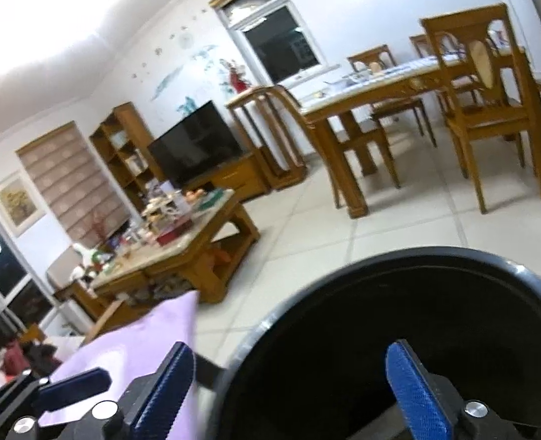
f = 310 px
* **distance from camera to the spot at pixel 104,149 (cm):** 429
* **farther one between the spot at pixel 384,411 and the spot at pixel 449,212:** spot at pixel 449,212
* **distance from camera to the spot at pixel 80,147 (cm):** 404
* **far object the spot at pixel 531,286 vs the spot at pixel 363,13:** spot at pixel 363,13
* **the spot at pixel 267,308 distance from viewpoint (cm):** 166
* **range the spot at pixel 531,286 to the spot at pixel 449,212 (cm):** 164
